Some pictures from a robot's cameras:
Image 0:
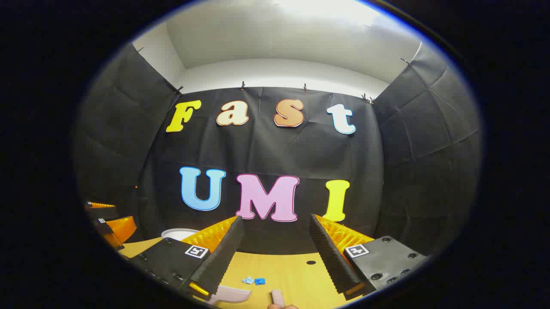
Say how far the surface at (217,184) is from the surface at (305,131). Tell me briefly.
Roughly 659 mm.

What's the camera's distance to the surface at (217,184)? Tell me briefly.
Close to 726 mm.

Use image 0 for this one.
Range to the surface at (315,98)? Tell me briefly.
That's 997 mm.

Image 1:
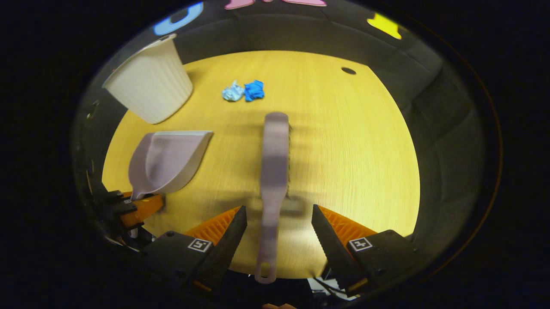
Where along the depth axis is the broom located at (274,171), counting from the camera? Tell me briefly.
167 mm.

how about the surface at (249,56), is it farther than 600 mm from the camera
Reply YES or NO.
NO

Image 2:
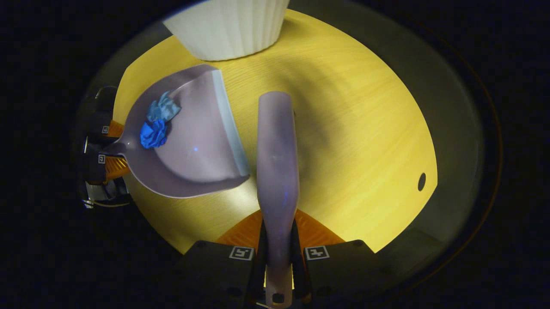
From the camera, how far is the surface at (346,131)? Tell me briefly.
That's 225 mm.

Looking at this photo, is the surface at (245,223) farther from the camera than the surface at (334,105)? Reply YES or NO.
NO

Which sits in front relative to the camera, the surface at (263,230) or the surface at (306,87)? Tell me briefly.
The surface at (263,230), by the look of it.

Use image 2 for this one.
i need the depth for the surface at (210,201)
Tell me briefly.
I'd estimate 212 mm.

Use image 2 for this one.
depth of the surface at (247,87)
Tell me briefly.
Maybe 191 mm.

